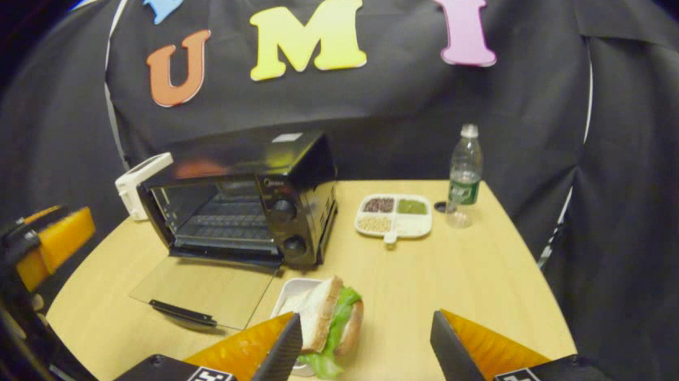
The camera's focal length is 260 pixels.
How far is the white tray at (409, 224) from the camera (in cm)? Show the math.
Real span ≈ 16.0 cm
Opposite edges: (354, 218), (432, 218)
Apparent span = 432 − 354 = 78 px
Distance from the camera = focal length × real span / apparent span = 260 × 16.0 / 78 = 53.3 cm
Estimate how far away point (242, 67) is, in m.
0.602
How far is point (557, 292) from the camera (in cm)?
80.0
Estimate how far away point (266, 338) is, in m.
0.110
